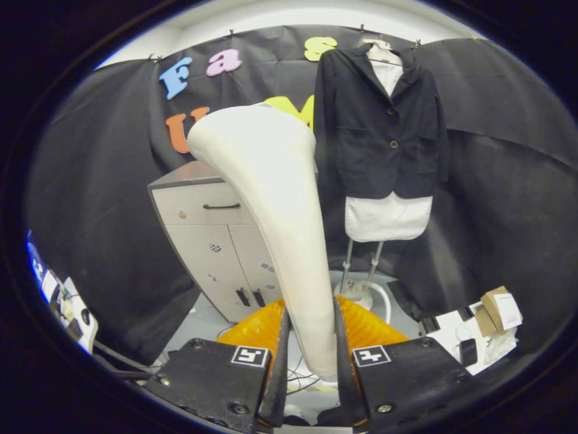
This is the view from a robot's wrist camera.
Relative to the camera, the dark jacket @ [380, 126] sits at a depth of 282 millimeters.
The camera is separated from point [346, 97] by 258 millimeters.
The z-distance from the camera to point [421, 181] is 300 millimeters.
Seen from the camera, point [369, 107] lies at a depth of 260 millimeters.
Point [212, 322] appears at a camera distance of 430 millimeters.
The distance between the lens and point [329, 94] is 271 millimeters.
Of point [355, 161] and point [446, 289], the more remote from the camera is point [446, 289].
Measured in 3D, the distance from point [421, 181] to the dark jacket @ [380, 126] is 143 millimeters.
